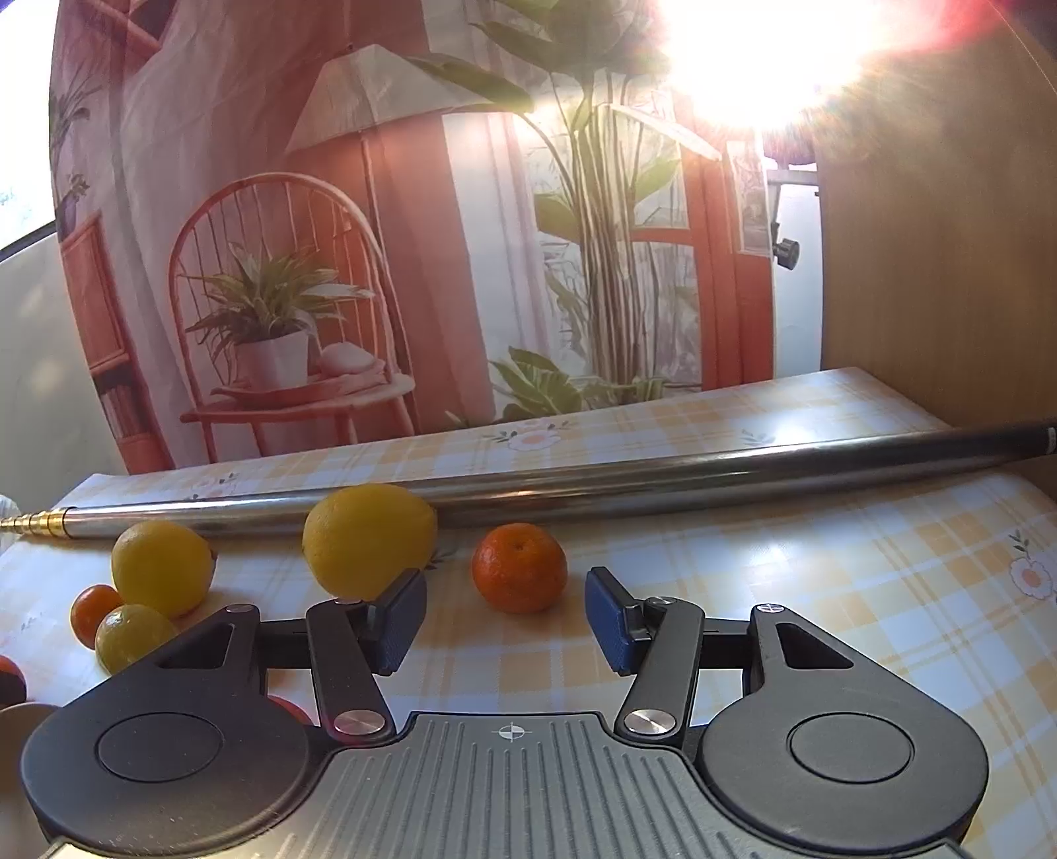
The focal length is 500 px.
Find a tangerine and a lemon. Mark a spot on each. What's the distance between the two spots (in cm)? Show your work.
Tangerine: pixel (519, 567), depth: about 19.2 cm
Lemon: pixel (368, 532), depth: about 20.3 cm
Difference across the image: about 6.5 cm
Depth difference = 20.3 - 19.2 = 1.1 cm
Straight-line distance = sqrt(difference across the image^2 + depth difference^2) = sqrt(6.5^2 + 1.1^2) = 6.6 cm
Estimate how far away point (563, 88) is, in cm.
46.2
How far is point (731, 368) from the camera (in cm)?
58.6
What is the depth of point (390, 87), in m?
0.480
